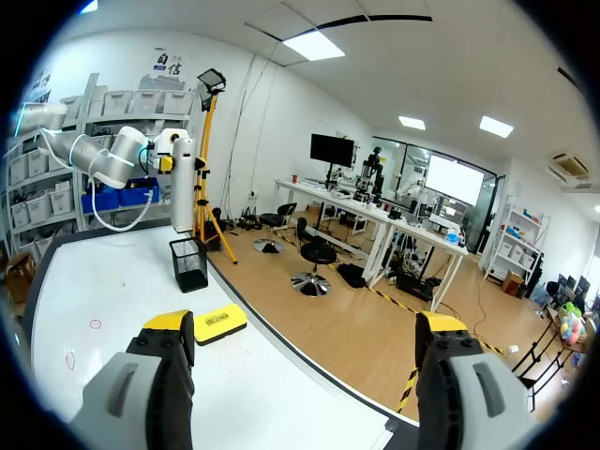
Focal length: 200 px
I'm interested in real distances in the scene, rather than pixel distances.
The distance from point <308, 81> to point <442, 133> is 10.7 feet.
Relative to the camera, point <345, 209> sits at a depth of 6.4 feet.
Between point <442, 133> and point <395, 287>, the one that lies farther from the camera is point <442, 133>.
Comparing how far point <170, 138> and point <424, 228> are from the camera, the nearer is point <170, 138>.
